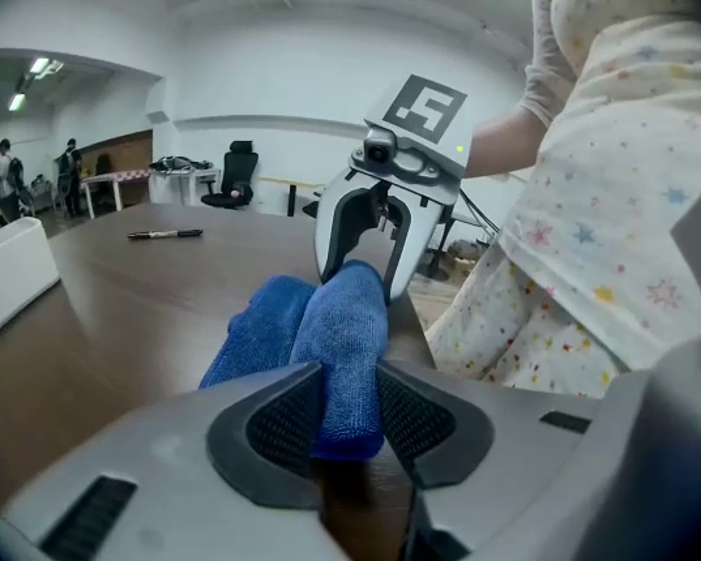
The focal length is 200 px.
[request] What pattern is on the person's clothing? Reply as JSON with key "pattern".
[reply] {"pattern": "colorful stars"}
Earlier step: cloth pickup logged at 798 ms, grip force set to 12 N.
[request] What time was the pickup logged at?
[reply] The pickup was logged at 798 ms.
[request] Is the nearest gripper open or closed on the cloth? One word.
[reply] Closed
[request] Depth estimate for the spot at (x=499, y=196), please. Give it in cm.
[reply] ~225.8 centimetres
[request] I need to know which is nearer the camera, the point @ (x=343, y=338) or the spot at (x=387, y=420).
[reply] The spot at (x=387, y=420)
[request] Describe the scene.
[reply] Two grippers meet at a blue cloth over a dark table, with a pen lying farther back. A person in light patterned clothing stands on the right. Behind them is a white-walled room with a black office chair, tables and a few people in the distance.
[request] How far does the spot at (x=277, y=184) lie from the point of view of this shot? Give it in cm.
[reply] ~229.7 centimetres
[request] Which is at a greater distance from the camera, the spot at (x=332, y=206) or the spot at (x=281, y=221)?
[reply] The spot at (x=281, y=221)
